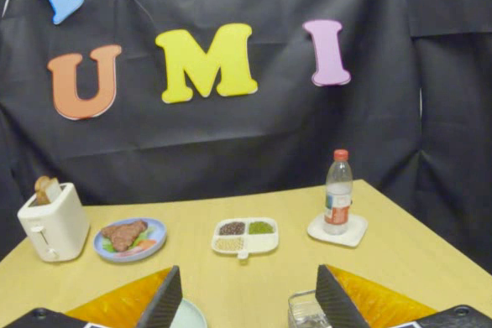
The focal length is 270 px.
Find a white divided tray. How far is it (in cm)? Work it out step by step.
Location: (245, 243)
Endpoints: (212, 238), (278, 238)
Size in pixels = 278 - 212 = 66 px
Real size ≈ 15.9 cm
Distance from the camera = focal length × real size / size in pixels = 270 × 15.9 / 66 = 65.0 cm
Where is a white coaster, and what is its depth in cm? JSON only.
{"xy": [350, 237], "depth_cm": 58.0}
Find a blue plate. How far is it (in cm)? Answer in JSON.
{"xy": [156, 229], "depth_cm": 67.3}
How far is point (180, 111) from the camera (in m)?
0.97
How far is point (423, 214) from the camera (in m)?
1.04
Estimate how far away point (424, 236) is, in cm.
53.9
